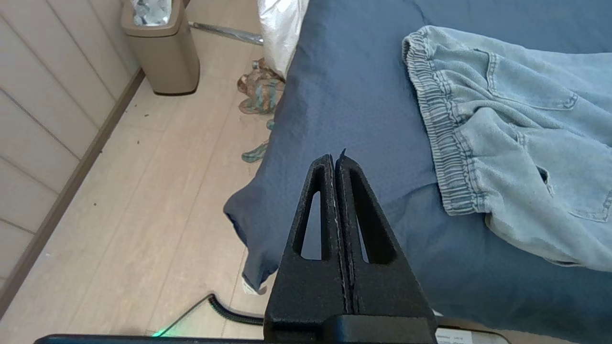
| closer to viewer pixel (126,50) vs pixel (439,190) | pixel (439,190) |
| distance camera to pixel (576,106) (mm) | 435 |
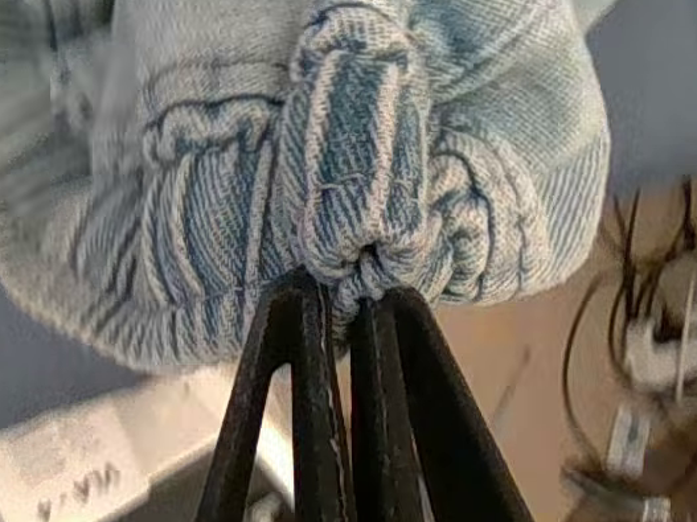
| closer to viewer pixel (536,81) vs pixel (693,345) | pixel (536,81) |
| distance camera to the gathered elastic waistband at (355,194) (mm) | 129 |
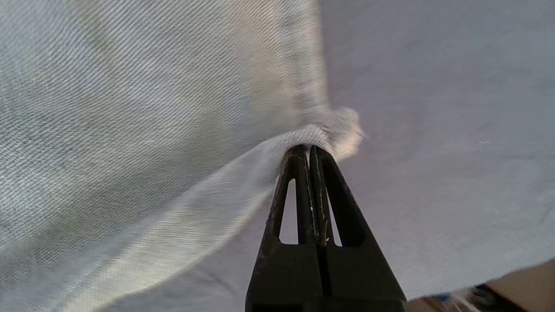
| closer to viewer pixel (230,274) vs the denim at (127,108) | denim at (127,108) |
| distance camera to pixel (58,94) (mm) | 122 |
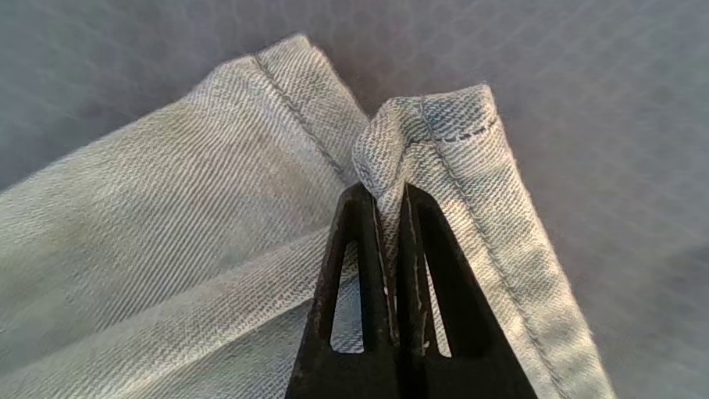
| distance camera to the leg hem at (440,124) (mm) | 131 |
